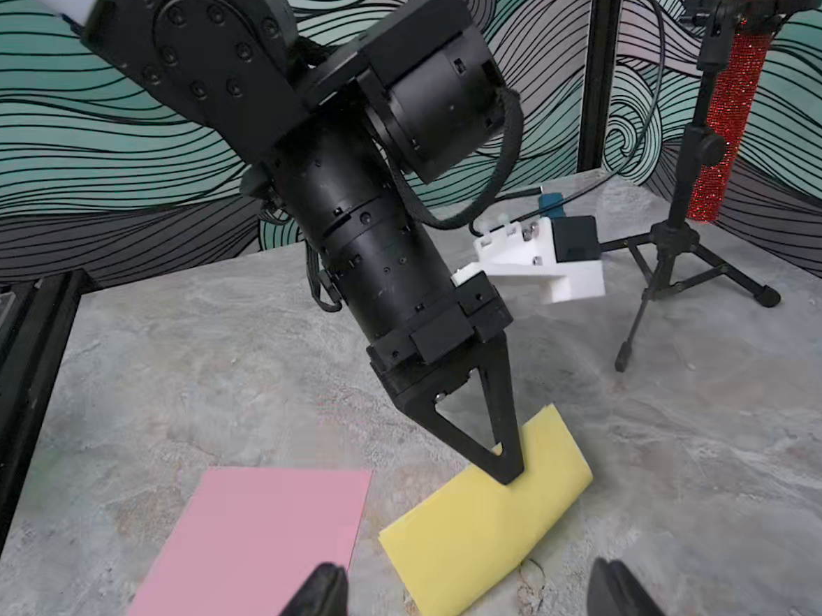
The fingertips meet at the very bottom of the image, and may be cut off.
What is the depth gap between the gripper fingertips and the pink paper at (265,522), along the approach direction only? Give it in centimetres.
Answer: 15.7 centimetres
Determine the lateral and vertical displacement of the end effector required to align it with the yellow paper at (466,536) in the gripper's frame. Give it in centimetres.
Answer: Right 0.1 centimetres / down 11.9 centimetres
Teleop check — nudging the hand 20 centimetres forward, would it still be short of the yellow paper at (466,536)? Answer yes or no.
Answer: No
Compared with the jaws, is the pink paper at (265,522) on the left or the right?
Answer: Left
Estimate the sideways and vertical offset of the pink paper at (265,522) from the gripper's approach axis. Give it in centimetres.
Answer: Left 12.9 centimetres / down 15.5 centimetres
